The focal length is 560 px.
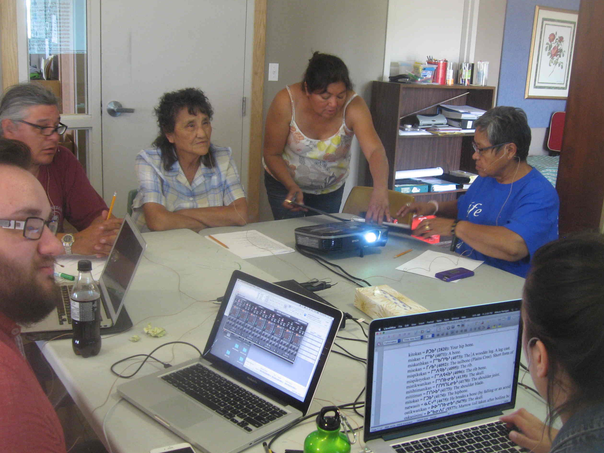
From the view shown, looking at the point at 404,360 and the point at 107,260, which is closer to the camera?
the point at 404,360

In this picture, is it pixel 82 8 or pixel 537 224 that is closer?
pixel 537 224

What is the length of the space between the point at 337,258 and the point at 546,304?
4.53ft

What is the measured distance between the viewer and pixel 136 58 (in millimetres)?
3498

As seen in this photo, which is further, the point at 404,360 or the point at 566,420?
the point at 404,360

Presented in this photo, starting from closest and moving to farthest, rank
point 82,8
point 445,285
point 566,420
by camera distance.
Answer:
1. point 566,420
2. point 445,285
3. point 82,8

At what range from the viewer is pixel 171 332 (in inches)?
61.7

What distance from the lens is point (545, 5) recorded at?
5.20m

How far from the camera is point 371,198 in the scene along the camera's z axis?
2749mm

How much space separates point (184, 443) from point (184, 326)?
532mm

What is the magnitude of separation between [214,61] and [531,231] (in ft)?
8.00

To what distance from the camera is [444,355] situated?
1118 mm

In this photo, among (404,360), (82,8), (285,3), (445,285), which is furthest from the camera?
(285,3)

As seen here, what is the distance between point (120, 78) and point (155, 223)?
145 centimetres

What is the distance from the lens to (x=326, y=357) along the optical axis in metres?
1.15

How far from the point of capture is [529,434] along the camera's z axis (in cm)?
114

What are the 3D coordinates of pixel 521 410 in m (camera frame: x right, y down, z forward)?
(0.46, 0.38, 1.19)

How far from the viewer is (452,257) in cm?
231

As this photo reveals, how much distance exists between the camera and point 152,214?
244 centimetres

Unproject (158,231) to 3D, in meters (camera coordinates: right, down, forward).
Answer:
(-0.63, 0.02, 2.47)

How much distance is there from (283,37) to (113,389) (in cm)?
321

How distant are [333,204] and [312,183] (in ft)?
0.67

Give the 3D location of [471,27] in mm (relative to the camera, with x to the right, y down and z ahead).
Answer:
(1448, -1700, 4806)
